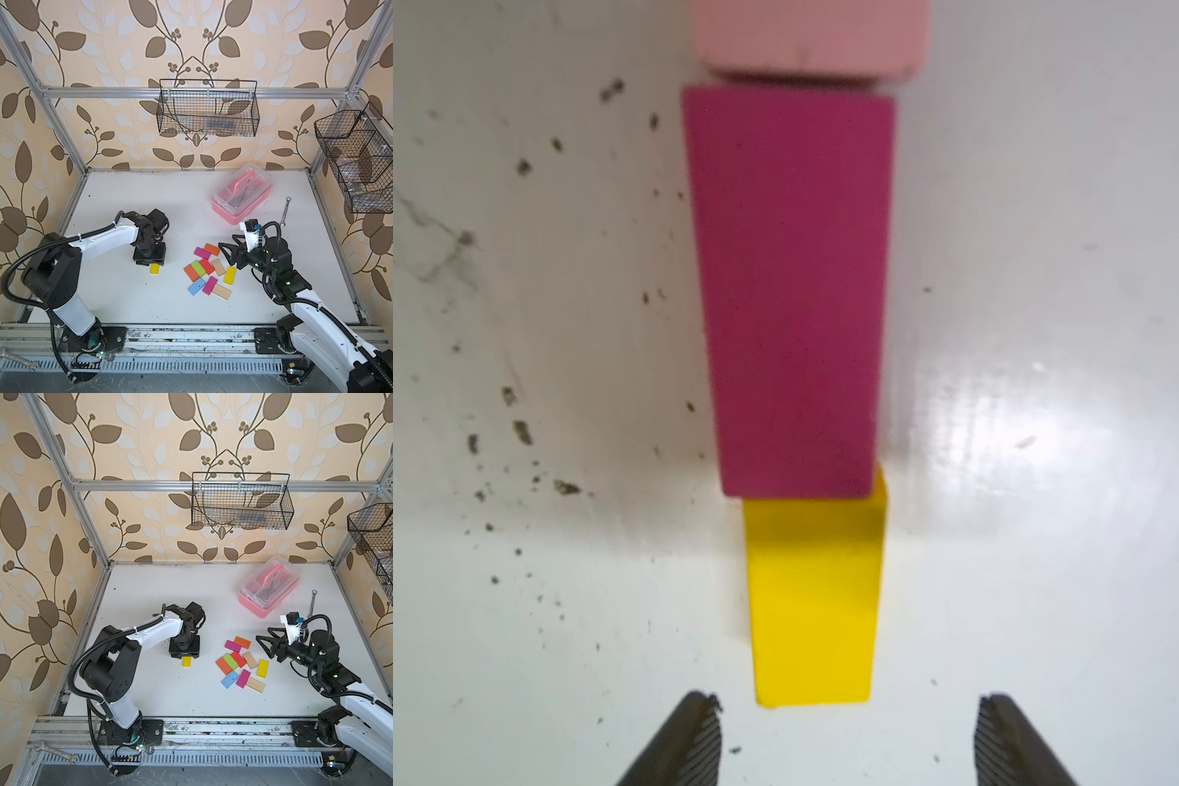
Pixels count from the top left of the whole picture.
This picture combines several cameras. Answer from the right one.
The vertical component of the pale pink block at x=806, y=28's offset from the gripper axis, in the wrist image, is 10 cm up.
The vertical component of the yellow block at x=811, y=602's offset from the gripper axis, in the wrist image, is 1 cm up.
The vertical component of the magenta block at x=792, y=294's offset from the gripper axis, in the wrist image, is 7 cm up.
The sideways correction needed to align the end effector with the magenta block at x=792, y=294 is 1 cm left.
